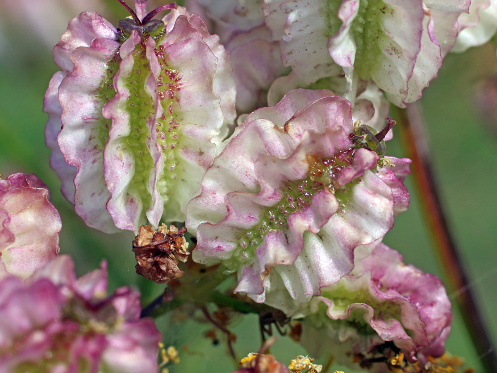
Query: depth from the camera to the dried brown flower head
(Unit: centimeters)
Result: 4.5 cm.
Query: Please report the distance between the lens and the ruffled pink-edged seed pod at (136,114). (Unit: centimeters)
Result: 4.5 cm.
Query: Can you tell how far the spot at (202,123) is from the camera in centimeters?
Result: 4.6 cm.
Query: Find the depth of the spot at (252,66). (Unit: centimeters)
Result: 5.1 cm.
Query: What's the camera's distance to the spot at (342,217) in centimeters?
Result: 4.4 cm.
